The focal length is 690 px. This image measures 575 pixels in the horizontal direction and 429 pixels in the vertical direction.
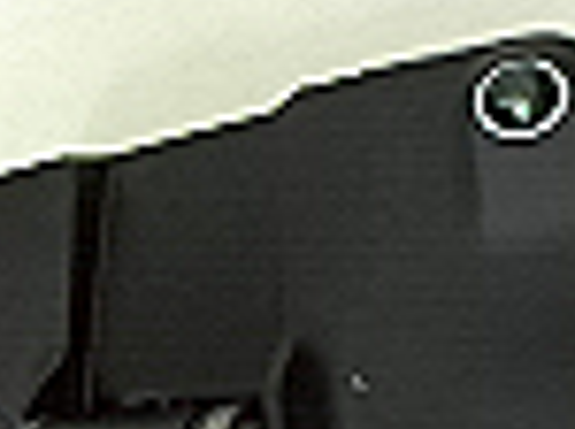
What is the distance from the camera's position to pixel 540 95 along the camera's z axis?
46.8 cm

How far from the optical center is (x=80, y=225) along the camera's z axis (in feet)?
1.97

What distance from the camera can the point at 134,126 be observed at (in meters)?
0.92

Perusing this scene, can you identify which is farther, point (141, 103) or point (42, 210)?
point (141, 103)

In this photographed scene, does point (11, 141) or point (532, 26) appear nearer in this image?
point (532, 26)

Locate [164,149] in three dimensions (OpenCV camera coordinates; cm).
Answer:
(-11.4, -6.0, 63.5)

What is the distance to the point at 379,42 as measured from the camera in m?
0.83

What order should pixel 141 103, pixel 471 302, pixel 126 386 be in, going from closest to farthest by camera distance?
pixel 471 302
pixel 126 386
pixel 141 103

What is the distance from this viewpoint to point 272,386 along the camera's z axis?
0.45 meters

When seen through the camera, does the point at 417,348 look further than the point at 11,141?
No

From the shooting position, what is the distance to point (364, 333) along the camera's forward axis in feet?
1.52

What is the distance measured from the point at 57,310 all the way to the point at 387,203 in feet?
0.95

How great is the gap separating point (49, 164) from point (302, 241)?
0.27 metres

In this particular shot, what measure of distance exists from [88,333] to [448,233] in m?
0.31

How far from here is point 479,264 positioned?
0.46m

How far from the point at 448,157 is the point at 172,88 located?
20.42 inches

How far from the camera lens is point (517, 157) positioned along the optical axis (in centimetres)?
46.6

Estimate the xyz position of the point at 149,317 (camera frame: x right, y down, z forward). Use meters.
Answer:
(-0.116, 0.087, 0.571)

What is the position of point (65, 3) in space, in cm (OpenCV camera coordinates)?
(-32.8, -31.2, 100.5)

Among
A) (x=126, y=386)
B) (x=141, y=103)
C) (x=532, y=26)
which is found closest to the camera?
(x=126, y=386)

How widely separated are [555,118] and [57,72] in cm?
73.7

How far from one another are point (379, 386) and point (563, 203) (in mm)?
161

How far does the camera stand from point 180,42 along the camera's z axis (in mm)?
922
